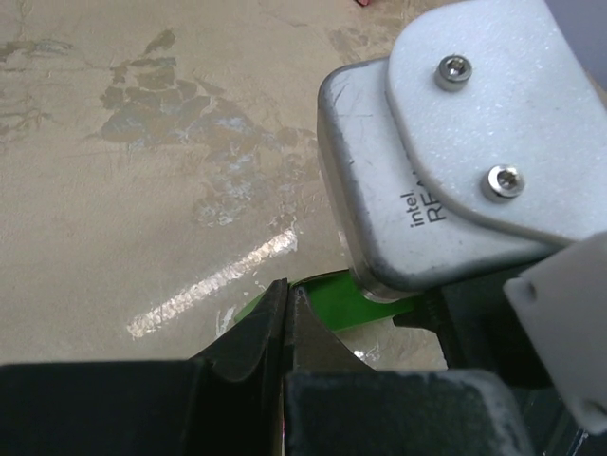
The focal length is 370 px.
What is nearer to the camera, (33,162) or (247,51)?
(33,162)

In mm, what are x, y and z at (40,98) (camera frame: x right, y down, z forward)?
(-175, -86, 237)

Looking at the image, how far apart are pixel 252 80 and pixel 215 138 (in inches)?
2.74

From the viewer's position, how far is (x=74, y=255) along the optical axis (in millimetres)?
209

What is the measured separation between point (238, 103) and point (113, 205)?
0.410ft

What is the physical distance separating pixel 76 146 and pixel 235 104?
11.6 cm

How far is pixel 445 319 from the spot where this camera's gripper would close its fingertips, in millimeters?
96

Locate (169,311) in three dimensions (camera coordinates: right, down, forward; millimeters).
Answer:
(-82, 47, 215)

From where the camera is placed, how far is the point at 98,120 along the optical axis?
245 millimetres

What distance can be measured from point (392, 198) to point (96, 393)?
4.5cm

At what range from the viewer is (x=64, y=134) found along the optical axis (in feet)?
0.767

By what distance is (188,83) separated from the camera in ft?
0.924

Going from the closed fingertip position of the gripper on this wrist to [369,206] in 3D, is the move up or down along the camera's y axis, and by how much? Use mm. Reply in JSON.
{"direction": "up", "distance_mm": 28}

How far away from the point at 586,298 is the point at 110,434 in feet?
0.153

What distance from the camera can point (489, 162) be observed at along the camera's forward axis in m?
0.055

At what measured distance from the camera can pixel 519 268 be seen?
5.6 centimetres

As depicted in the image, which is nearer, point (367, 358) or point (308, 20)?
point (367, 358)

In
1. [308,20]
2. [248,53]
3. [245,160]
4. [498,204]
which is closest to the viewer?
[498,204]

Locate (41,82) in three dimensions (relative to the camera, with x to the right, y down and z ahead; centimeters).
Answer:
(-17.8, -9.8, 24.2)

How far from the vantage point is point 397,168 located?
0.059 metres

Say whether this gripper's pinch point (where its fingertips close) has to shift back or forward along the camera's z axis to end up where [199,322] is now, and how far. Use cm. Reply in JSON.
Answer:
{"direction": "forward", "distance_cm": 7.0}

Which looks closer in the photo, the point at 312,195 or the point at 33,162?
the point at 33,162

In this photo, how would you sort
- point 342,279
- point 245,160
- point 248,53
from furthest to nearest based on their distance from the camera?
point 248,53, point 245,160, point 342,279

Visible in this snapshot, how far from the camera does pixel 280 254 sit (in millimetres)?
253

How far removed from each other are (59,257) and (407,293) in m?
0.214

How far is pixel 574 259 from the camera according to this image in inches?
1.52

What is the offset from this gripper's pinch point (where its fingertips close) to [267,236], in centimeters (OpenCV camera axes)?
(-2.1, -2.1, 10.7)
